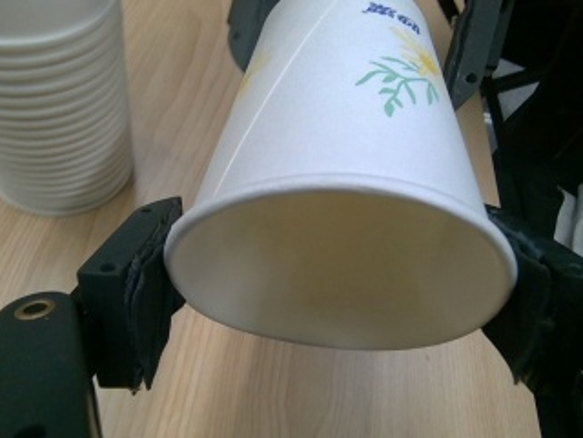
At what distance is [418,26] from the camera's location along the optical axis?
92 mm

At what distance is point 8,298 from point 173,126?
129 millimetres

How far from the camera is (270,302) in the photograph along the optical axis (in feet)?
0.285

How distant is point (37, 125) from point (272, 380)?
145 millimetres

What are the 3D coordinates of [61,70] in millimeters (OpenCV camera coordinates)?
(-78, -50, 131)

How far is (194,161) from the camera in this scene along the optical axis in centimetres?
23.4

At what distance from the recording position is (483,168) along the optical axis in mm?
305

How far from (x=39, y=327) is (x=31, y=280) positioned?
142 millimetres

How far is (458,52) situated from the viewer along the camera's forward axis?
0.126 metres

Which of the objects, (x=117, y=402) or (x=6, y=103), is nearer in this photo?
(x=6, y=103)

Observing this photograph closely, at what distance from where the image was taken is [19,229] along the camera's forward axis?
0.186 meters

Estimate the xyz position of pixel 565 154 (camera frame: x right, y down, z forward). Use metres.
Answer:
(0.290, -0.069, 0.427)

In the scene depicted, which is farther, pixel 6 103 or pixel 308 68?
pixel 6 103

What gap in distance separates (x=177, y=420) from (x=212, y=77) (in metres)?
0.214

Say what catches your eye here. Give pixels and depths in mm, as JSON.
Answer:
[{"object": "cup", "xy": [337, 117], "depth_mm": 67}]

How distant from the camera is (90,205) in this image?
0.649 ft

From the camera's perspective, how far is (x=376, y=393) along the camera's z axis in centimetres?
19.4

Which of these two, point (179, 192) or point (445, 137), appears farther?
point (179, 192)
